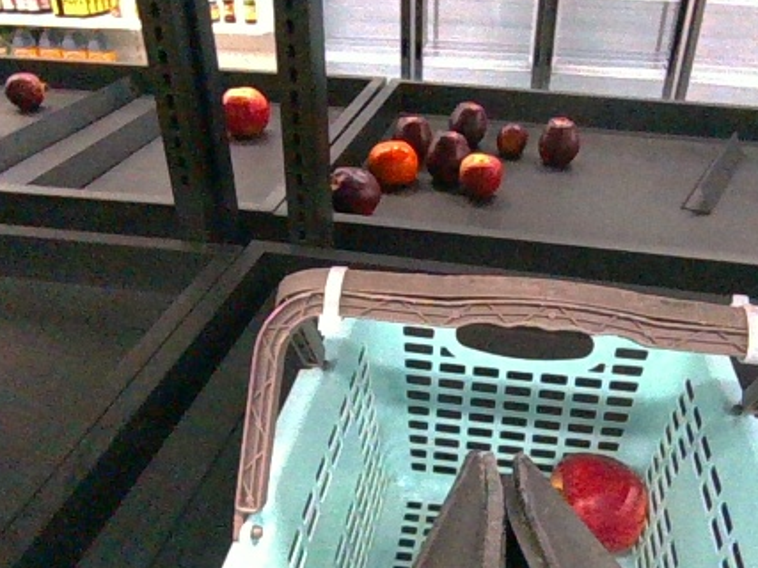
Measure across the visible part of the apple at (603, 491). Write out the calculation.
Physical size ≈ 7.8 cm
Edges: (572, 455), (641, 534)
Size in the image = √((641 − 572)² + (534 − 455)²) = 105 px
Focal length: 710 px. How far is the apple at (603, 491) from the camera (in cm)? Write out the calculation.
Distance from the camera = focal length × physical size ÷ size in the image = 710 × 7.8 ÷ 105 = 52.7 cm
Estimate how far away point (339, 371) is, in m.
0.486
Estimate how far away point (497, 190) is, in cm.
123.6
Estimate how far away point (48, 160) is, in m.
1.343
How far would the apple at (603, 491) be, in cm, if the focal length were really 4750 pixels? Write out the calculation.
Distance from the camera = focal length × physical size ÷ size in the image = 4750 × 7.8 ÷ 105 = 352.9 cm
